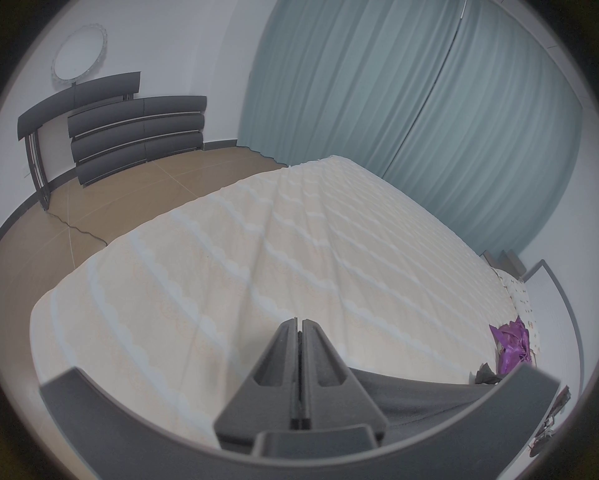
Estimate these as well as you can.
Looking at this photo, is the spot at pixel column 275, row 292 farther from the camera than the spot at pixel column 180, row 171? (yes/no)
no
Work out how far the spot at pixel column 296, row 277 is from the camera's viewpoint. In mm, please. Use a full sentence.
From the look of it, the spot at pixel column 296, row 277 is 223 millimeters from the camera.
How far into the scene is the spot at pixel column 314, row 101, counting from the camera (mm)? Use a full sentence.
Measured from the camera, the spot at pixel column 314, row 101 is 1141 millimeters away.
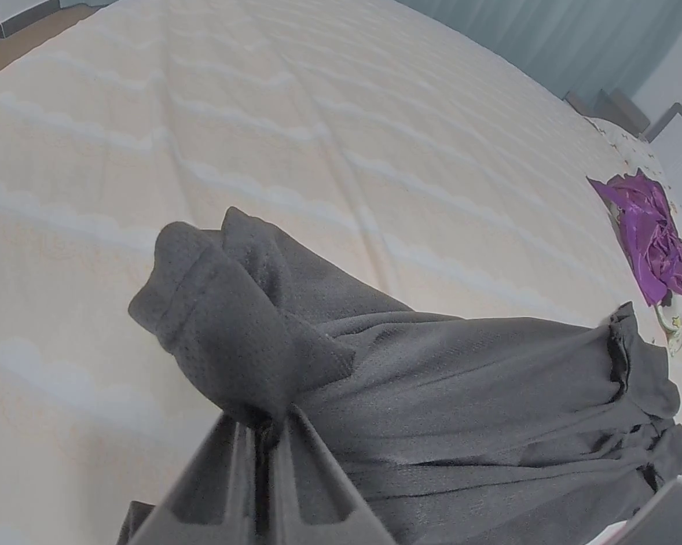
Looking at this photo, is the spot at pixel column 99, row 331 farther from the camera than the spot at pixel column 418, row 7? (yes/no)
no
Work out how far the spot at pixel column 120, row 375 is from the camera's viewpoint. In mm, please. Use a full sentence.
From the look of it, the spot at pixel column 120, row 375 is 101 millimeters from the camera.
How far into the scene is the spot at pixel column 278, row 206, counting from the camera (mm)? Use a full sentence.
Measured from the camera, the spot at pixel column 278, row 206 is 178 millimeters away.
